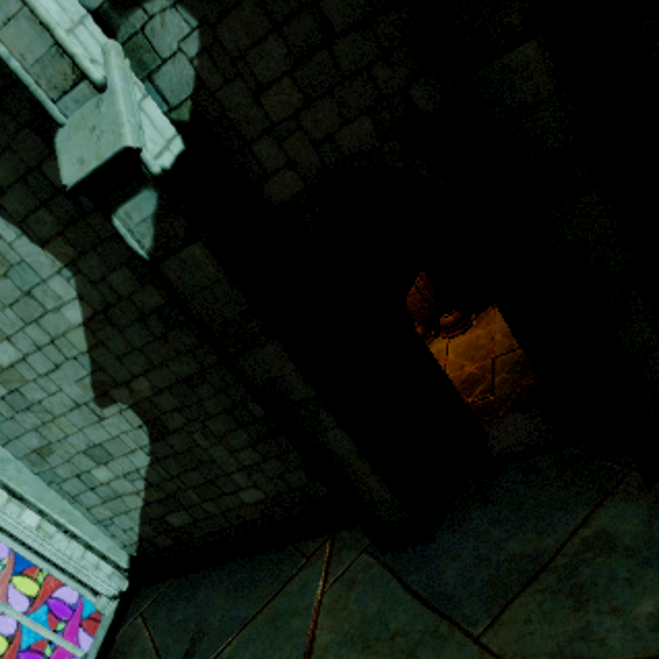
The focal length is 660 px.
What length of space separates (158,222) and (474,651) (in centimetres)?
503

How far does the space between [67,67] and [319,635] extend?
245 inches

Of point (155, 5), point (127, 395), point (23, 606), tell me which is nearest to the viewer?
point (155, 5)

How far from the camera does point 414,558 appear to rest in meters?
7.47

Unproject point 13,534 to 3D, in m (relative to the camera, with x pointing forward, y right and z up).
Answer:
(9.51, -4.53, -3.00)

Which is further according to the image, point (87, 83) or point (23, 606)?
point (23, 606)

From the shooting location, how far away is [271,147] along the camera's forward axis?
20.7 ft

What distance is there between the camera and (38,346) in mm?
8335

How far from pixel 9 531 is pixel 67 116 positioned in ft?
20.5

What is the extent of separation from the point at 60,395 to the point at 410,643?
5389 millimetres

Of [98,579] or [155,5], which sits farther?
[98,579]

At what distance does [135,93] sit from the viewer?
6.09m

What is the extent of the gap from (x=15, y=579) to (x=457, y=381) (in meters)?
7.10

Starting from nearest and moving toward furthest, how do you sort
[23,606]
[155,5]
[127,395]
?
[155,5], [127,395], [23,606]

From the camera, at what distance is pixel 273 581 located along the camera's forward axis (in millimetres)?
8649

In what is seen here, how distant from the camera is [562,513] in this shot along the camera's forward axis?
264 inches

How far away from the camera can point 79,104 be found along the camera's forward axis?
6055 millimetres

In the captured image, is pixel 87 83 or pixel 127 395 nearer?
pixel 87 83

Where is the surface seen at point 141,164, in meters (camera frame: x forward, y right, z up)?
(5.93, -1.55, 1.32)

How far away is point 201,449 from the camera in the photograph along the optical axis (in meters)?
8.73

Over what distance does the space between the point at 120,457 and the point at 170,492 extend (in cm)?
85

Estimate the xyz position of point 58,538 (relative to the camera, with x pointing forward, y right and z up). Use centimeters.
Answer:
(994, -408, -321)

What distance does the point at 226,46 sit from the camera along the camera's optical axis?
19.6 ft
